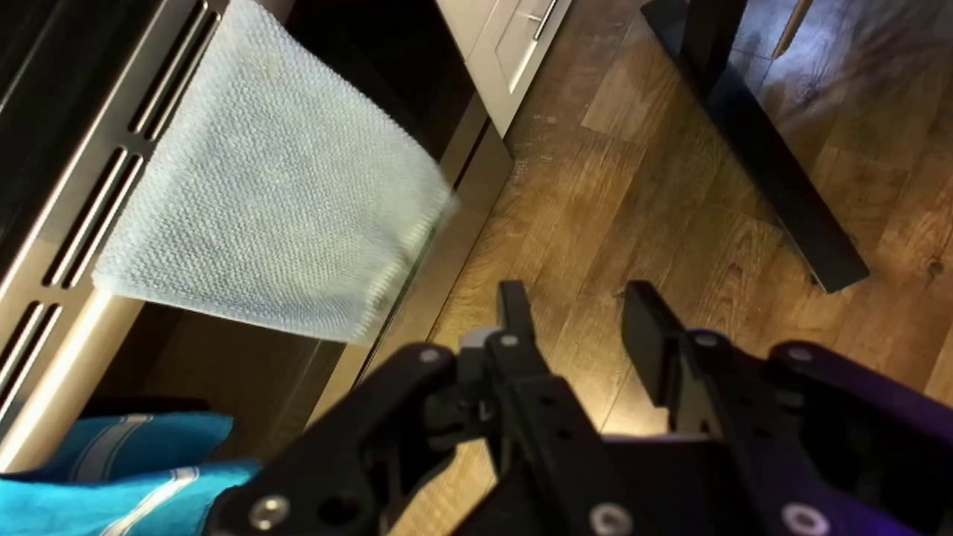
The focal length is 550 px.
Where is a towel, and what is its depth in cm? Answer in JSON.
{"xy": [275, 186], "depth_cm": 47.1}
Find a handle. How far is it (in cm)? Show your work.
Location: (71, 373)
Opposite edges: (14, 471), (119, 296)
Size in pixels = √((119 − 14)² + (471 − 296)²) = 204 px
Actual size ≈ 13.1 cm
Distance = focal length × actual size / size in pixels = 550 × 13.1 / 204 = 35.3 cm
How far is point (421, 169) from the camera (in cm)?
76.9
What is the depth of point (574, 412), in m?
0.09
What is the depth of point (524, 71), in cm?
106.5
